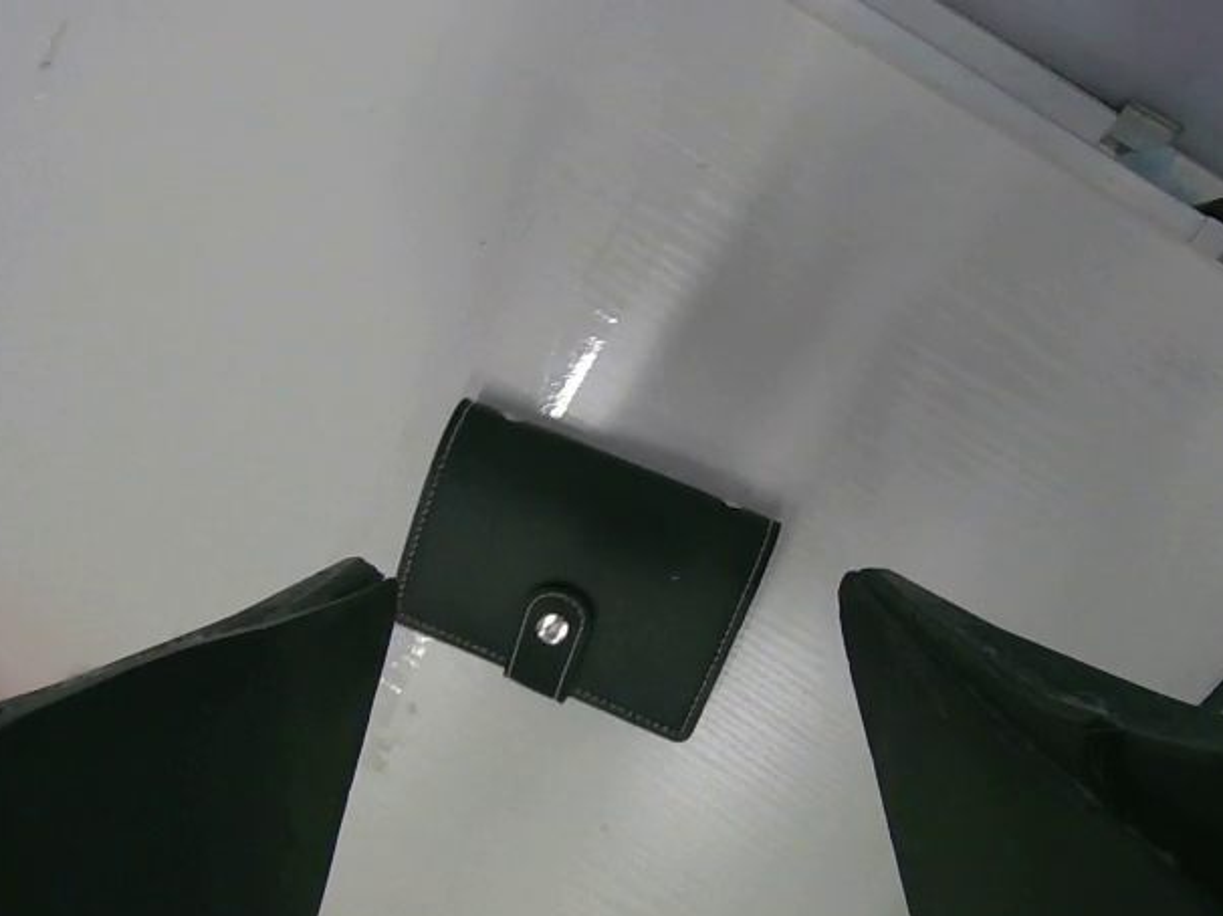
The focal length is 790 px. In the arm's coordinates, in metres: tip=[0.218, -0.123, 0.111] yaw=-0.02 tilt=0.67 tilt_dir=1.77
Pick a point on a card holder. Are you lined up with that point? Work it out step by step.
Card holder: at (598, 576)
Where the gripper would land, going straight down: (679, 481)
Gap right in the picture ≈ -0.024 m
Gap up in the picture ≈ -0.029 m
Picture right, in the arm's axes = (cos(yaw), sin(yaw)) = (cos(-0.02), sin(-0.02)) = (1.000, -0.020)
Picture up, in the arm's axes = (-sin(yaw), cos(yaw)) = (0.020, 1.000)
Move = gap right * picture right + gap up * picture up = -0.024 * (1.000, -0.020) + (-0.029) * (0.020, 1.000) = (-0.025, -0.029) m
New position = tip + move = (0.218, -0.123) + (-0.025, -0.029) = (0.193, -0.152) m
Distance to move = sqrt((-0.025)^2 + (-0.029)^2) = 0.038 m
Lined up (within 0.02 m)? 0.038 >= 0.02, so no
